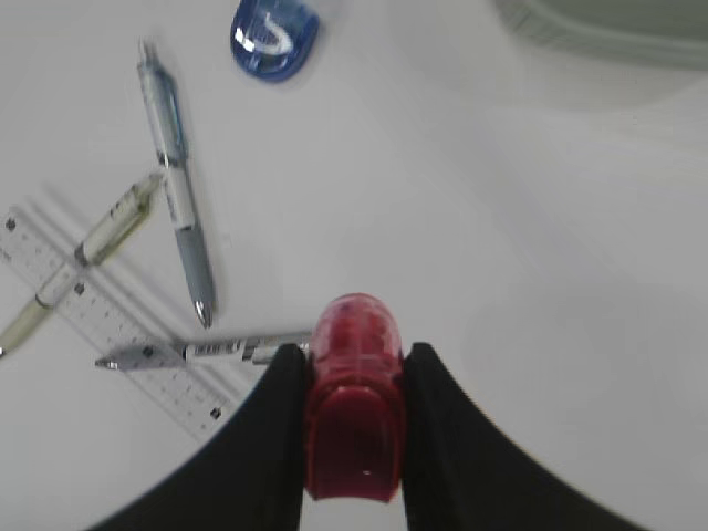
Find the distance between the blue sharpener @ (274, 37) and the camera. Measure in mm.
262 mm

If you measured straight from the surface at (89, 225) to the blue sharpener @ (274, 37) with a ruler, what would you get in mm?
148 mm

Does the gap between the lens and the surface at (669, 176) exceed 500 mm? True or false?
False

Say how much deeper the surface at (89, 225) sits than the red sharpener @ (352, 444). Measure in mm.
208 mm

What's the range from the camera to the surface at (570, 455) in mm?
297 mm

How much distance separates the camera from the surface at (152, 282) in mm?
308 mm

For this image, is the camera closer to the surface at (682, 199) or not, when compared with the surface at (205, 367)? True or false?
True

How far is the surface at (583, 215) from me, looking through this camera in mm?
274 mm

